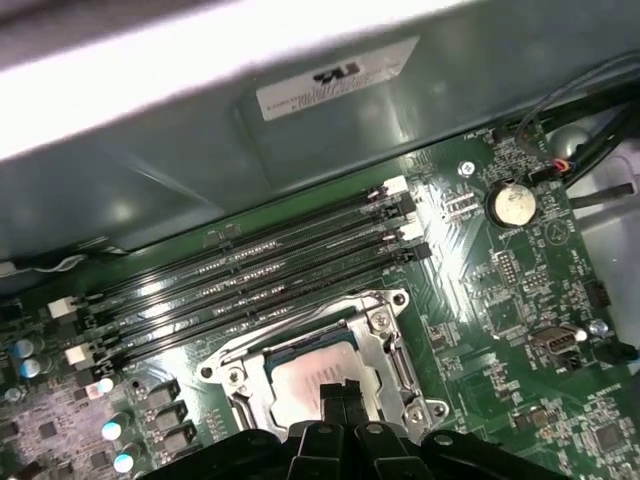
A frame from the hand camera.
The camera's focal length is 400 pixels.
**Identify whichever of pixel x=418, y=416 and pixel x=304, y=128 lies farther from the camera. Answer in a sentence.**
Pixel x=418, y=416 is deeper.

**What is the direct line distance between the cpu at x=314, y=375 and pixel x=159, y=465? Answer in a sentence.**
My estimate is 3.2 inches.

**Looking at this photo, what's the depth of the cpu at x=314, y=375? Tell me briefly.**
6.9 inches, roughly.

